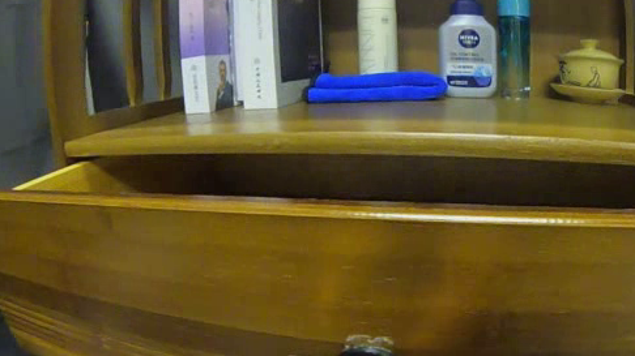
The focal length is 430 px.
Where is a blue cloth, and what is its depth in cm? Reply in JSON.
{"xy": [376, 86], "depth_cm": 39.1}
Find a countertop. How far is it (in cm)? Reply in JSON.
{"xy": [429, 131], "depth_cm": 23.4}
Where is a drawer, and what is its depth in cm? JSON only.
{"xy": [429, 294], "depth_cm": 13.4}
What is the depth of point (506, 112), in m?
0.314
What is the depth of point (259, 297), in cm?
14.8
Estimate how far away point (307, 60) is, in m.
0.433
